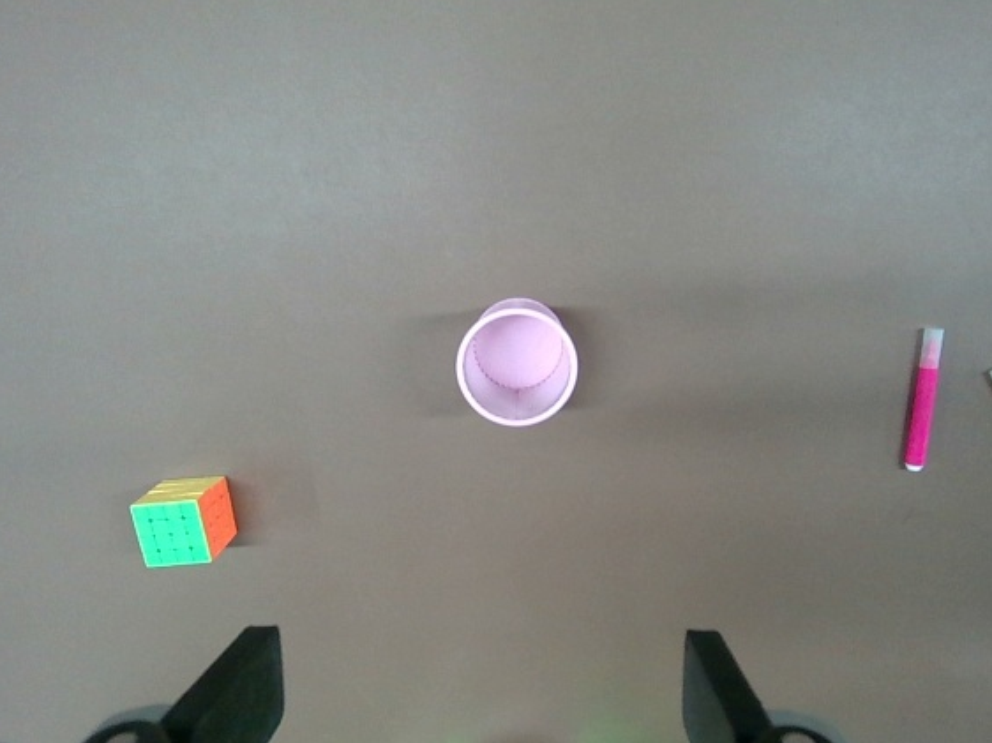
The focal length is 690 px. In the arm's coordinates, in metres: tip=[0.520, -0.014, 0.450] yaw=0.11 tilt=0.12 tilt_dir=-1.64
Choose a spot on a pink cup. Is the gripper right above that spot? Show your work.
Pink cup: pixel (518, 364)
Spot straight below the gripper: (525, 382)
Offset right in the picture ≈ -0.006 m
Offset up in the picture ≈ 0.016 m
Picture right, in the arm's axes = (cos(yaw), sin(yaw)) = (cos(0.11), sin(0.11)) = (0.994, 0.110)
Picture up, in the arm's axes = (-sin(yaw), cos(yaw)) = (-0.110, 0.994)
Move = offset right × picture right + offset up × picture up = -0.006 × (0.994, 0.110) + 0.016 × (-0.110, 0.994) = (-0.008, 0.015) m
Target = tip + move = (0.520, -0.014) + (-0.008, 0.015) = (0.512, 0.001) m
Distance to move = √((-0.008)² + 0.015²) = 0.017 m
Lined up (within 0.02 m)? 0.017 < 0.02, so yes
